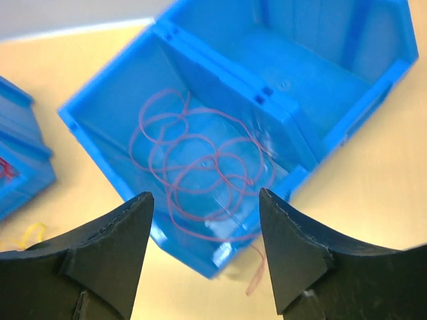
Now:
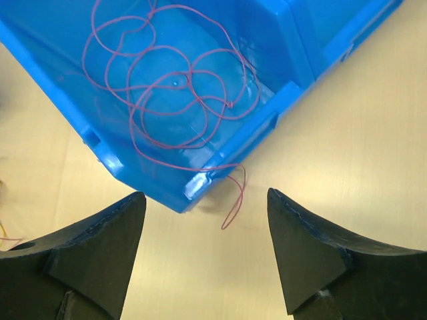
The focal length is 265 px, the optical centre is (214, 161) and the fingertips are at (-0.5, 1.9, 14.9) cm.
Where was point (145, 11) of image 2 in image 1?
[180, 109]
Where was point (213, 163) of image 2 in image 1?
[237, 233]
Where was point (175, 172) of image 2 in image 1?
[204, 241]
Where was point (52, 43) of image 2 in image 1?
[109, 136]
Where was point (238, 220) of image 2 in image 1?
[260, 287]
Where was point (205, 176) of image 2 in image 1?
[230, 245]
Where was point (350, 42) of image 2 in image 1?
[345, 133]
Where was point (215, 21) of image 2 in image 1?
[234, 117]
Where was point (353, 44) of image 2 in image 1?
[347, 134]
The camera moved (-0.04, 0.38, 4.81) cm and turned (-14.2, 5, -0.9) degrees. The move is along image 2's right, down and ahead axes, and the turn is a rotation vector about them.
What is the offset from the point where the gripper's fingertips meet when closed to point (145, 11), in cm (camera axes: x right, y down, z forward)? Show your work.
In image 1: (180, 109)
Lens distortion: small, but the point shifts too little to triangulate reliably
Depth by eye ~ 30.1 cm
Right of the camera ~ -8.0 cm
Down from the camera ~ -17.3 cm
Offset = (right, down, depth) - fingertips = (-8.0, -17.3, 30.1) - (-0.5, 1.9, 14.9) = (-7.5, -19.2, 15.2) cm
If I closed now, would that point be between the fingertips? no
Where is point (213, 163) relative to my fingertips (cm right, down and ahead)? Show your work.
In image 1: (237, 233)
Lens distortion: small
Without the rotation = (237, 233) rotated by (14.2, -5, 0.9) degrees = (213, 166)
Shift in y = 166 - 163 = 3 px, too small to triangulate
Depth by eye ~ 21.3 cm
Right of the camera = (x - centre x) * depth / focal length = (213 - 214) * 21.3 / 265 = -0.1 cm
Down from the camera = (y - centre y) * depth / focal length = (163 - 161) * 21.3 / 265 = 0.2 cm
Offset = (right, down, depth) - fingertips = (-0.1, 0.2, 21.3) - (-0.5, 1.9, 14.9) = (0.4, -1.7, 6.4) cm
If I closed now, would that point be between the fingertips? no
